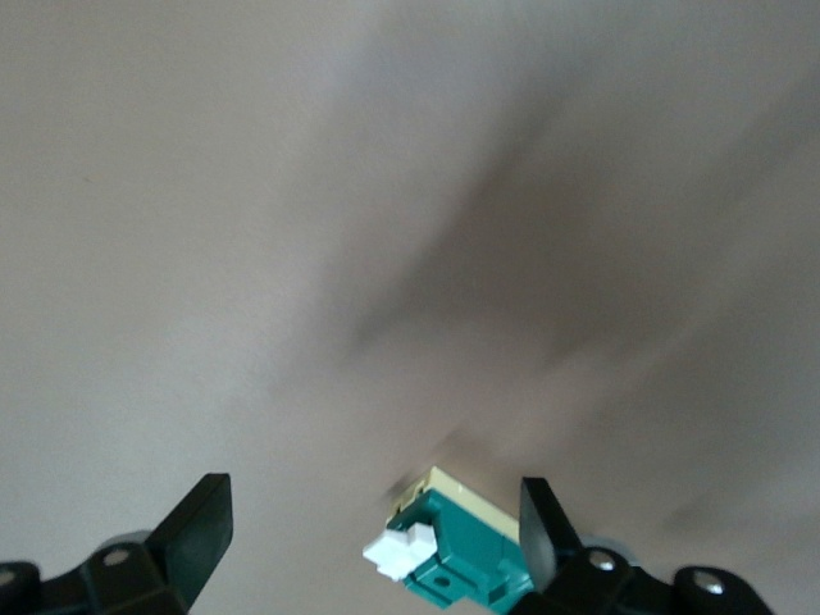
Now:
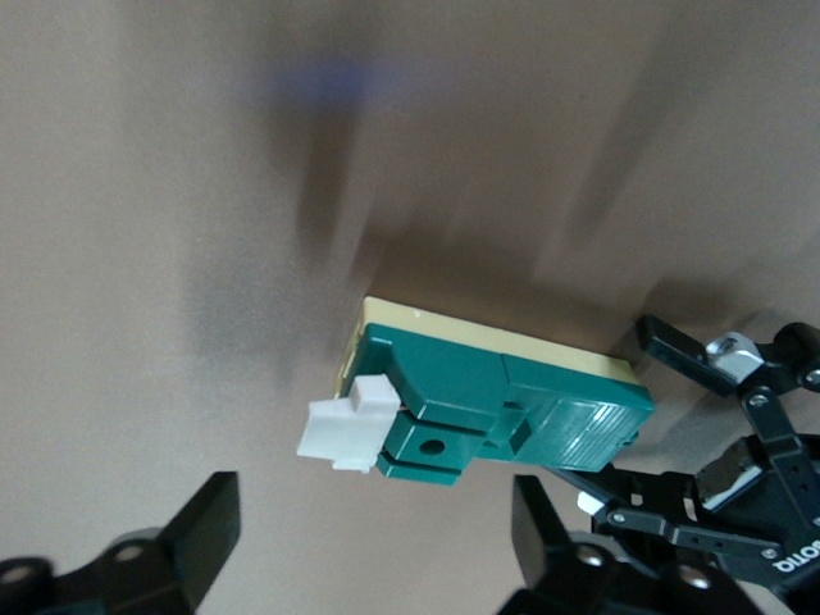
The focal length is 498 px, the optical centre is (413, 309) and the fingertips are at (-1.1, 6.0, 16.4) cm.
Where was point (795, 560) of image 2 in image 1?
out of view
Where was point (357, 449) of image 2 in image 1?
[398, 565]
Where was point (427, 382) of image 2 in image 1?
[454, 541]
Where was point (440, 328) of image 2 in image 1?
[471, 504]
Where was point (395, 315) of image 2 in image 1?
[447, 487]
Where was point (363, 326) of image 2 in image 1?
[426, 487]
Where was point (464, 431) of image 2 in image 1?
[465, 580]
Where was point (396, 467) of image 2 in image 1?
[414, 584]
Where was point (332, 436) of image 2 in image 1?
[388, 553]
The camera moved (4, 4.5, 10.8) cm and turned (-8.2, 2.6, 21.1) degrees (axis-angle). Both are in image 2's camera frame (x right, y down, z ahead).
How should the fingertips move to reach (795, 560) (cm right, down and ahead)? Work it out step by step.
Same point in image 1: out of view, so can't triangulate
Depth ≈ 20.0 cm
Right of the camera ≈ 15.5 cm
Down from the camera ≈ 10.2 cm
From the fingertips = (right, down, depth) - fingertips = (15.5, 10.2, 20.0) - (-1.1, 6.0, 16.4) = (16.6, 4.2, 3.6) cm
Between the fingers? no
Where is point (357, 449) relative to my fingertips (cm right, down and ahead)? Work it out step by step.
Same point in image 1: (398, 565)
Lens distortion: small
Corrected for the turn = (398, 565) rotated by (8.2, -2.6, -21.1) degrees = (453, 475)
Shift in x = 453 - 357 = 96 px
Pixels from centre = 453 - 413 = 40 px
Depth = (focal length · move right - pixels from centre · move ahead) / shift = (498 · 4 - 40 · 10.8) / 96 = (1992 - 432) / 96 = 1560 / 96 = 16.2 cm
Right of the camera = (x - centre x) · depth / focal length = (357 - 413) · 16.2 / 498 = -1.8 cm
Down from the camera = (y - centre y) · depth / focal length = (449 - 309) · 16.2 / 498 = 4.6 cm
From the fingertips = (right, down, depth) - fingertips = (-1.8, 4.6, 16.2) - (-1.1, 6.0, 16.4) = (-0.7, -1.4, -0.2) cm
Between the fingers? maybe
